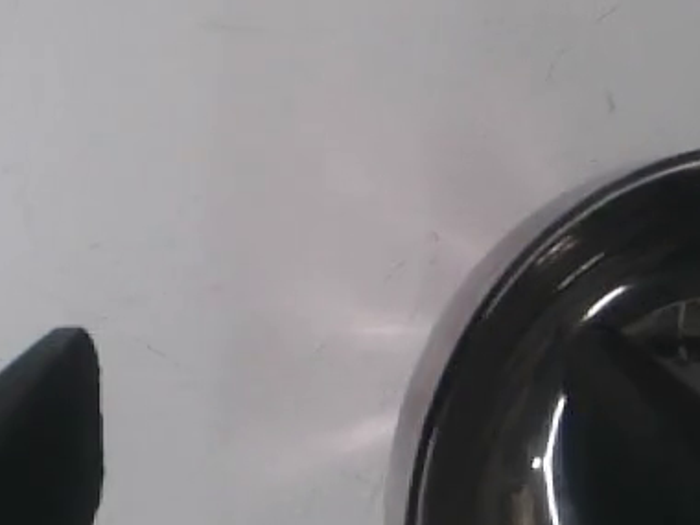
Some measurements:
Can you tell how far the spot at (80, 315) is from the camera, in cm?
19.2
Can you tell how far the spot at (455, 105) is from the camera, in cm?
20.6
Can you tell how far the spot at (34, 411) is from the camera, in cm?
9.6
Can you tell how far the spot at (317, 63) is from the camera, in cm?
20.0
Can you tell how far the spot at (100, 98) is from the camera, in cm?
19.3
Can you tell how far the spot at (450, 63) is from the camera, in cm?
20.6
